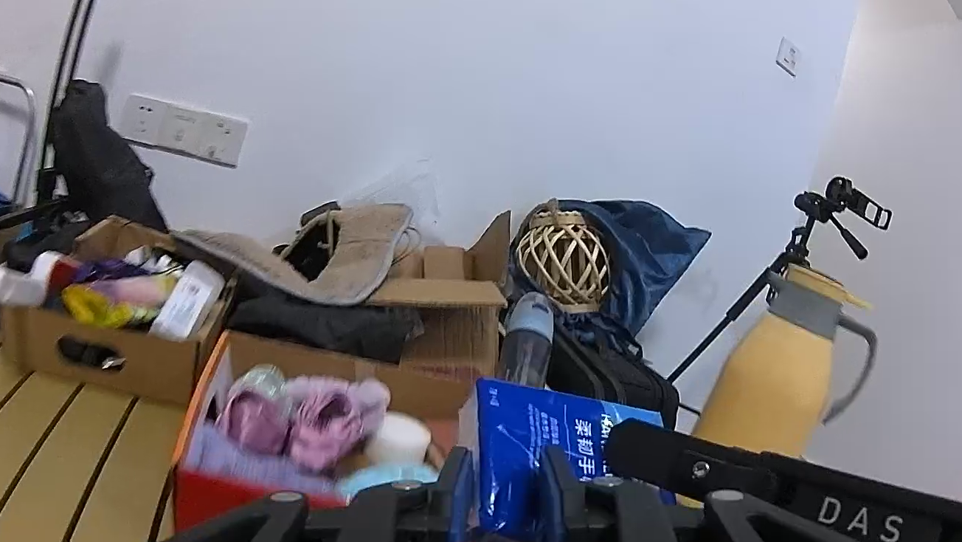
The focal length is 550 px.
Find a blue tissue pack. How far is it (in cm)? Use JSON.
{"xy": [509, 423], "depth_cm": 15.2}
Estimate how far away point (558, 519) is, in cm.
10.4
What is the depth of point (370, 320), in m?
0.58
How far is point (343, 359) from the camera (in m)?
0.51
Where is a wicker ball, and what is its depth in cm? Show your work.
Location: (562, 256)
Endpoints: (527, 221), (605, 291)
Apparent size = √((605 - 527)² + (291 - 221)²) = 105 px
Physical size ≈ 20.1 cm
Distance = focal length · physical size / apparent size = 550 · 20.1 / 105 = 105.3 cm
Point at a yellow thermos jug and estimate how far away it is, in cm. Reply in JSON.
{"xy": [767, 399], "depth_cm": 54.1}
